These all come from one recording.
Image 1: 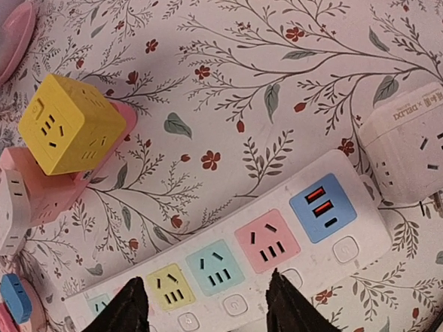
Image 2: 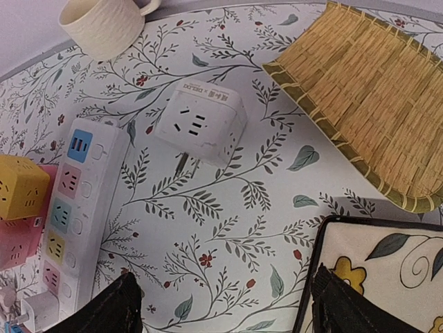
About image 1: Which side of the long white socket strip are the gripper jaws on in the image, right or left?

Left.

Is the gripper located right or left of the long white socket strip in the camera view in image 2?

Right.

